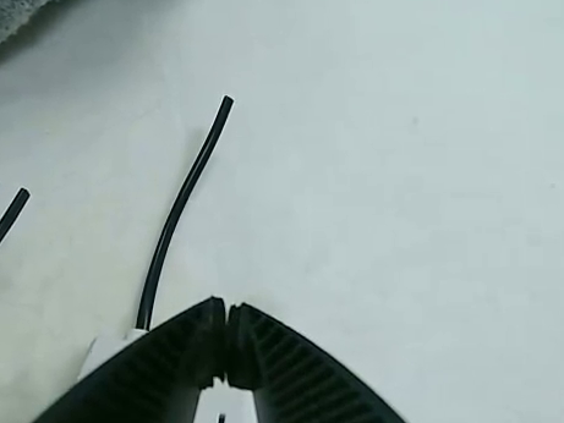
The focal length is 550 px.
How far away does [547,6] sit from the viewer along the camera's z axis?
1.184 ft

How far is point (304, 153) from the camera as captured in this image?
0.269m

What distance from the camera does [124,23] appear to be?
320 mm

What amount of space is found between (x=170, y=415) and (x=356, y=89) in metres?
0.236

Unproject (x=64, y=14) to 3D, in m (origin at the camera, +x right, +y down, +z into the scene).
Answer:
(-0.128, -0.117, 0.324)

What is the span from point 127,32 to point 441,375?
244 mm

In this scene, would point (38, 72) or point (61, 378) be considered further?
point (38, 72)

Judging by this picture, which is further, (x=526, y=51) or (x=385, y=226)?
(x=526, y=51)

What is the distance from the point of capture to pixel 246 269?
0.746ft

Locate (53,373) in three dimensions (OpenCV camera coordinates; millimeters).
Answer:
(-82, 58, 193)

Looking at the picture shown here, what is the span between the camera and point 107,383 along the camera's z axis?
0.326 feet

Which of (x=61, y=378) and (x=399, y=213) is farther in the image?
(x=399, y=213)

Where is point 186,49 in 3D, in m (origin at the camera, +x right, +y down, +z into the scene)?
(-0.053, -0.090, 0.310)

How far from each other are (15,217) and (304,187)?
127mm

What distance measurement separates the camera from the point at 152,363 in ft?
0.350

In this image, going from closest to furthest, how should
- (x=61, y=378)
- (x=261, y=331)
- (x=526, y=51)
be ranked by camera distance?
1. (x=261, y=331)
2. (x=61, y=378)
3. (x=526, y=51)

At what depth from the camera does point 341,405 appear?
0.317ft

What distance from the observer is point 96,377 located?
101mm

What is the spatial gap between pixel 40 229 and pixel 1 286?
0.097 ft

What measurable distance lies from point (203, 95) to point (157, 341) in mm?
194

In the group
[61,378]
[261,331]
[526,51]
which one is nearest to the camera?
[261,331]

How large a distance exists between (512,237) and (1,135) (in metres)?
0.239

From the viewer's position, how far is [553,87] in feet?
1.028
